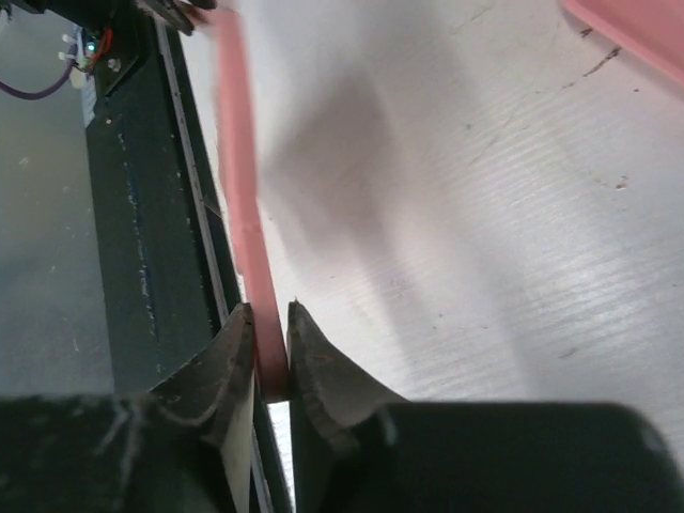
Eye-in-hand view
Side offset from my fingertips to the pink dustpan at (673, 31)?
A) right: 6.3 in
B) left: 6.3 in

A

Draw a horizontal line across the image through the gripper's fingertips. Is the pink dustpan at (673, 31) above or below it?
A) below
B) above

B

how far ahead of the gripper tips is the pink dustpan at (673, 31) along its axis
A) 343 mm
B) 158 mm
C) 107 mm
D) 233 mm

C

